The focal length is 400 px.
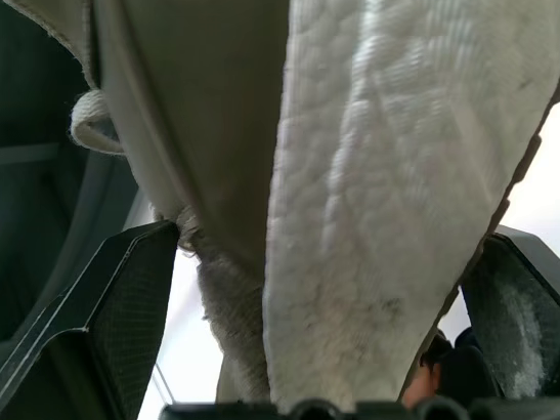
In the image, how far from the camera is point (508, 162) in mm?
71

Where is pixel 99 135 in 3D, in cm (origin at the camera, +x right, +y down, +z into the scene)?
(-5.0, -2.1, 11.2)

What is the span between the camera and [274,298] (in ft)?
0.249

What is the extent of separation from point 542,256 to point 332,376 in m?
0.047

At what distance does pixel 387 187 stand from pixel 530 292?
0.106ft

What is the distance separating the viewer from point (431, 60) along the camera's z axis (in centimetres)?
6.4

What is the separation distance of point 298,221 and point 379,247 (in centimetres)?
1.5

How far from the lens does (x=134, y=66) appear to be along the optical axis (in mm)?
85

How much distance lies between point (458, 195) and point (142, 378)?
0.068 metres

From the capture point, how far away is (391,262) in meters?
0.073

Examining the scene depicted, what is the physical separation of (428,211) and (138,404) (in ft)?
0.211

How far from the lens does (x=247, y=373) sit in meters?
0.090

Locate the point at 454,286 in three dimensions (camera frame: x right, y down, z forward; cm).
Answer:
(3.5, 1.5, 8.0)

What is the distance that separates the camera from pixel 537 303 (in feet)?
0.222

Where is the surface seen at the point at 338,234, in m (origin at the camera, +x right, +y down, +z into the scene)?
(0.010, 0.004, 0.070)

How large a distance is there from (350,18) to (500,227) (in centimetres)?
5.1

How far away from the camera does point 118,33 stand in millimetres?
84

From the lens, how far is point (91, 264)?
0.074 metres
